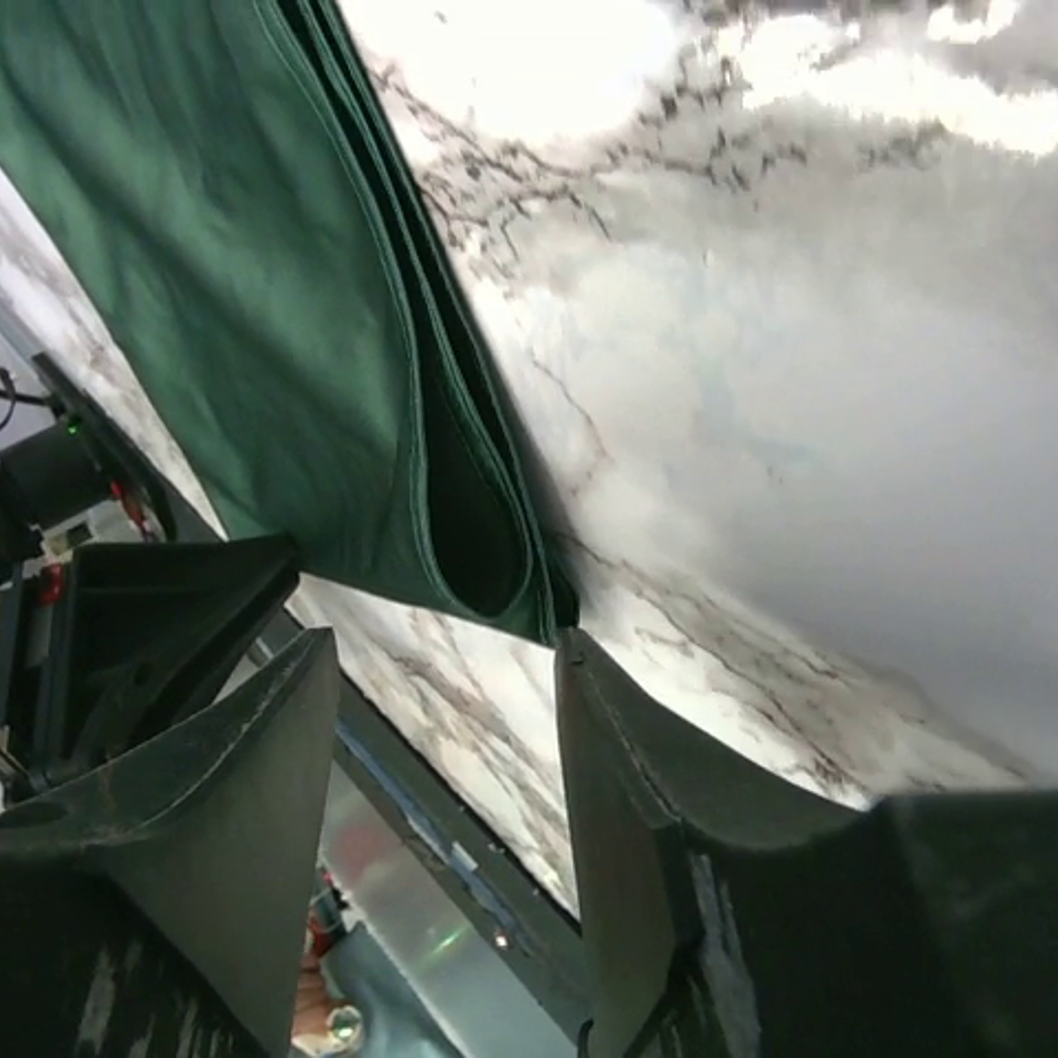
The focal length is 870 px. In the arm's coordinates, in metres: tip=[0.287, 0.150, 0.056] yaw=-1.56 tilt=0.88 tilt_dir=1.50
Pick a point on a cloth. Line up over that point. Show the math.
Cloth: at (201, 153)
Where the gripper would land: (619, 530)
Offset right in the picture ≈ -0.147 m
Offset up in the picture ≈ 0.030 m
Picture right, in the arm's axes = (cos(yaw), sin(yaw)) = (cos(-1.56), sin(-1.56)) = (0.011, -1.000)
Picture up, in the arm's axes = (-sin(yaw), cos(yaw)) = (1.000, 0.011)
Move = offset right × picture right + offset up × picture up = -0.147 × (0.011, -1.000) + 0.030 × (1.000, 0.011) = (0.028, 0.147) m
Target = tip + move = (0.287, 0.150) + (0.028, 0.147) = (0.315, 0.297) m
Distance to move = √(0.028² + 0.147²) = 0.150 m
Lined up to begin with (within 0.02 m)? 0.150 ≥ 0.02, so no
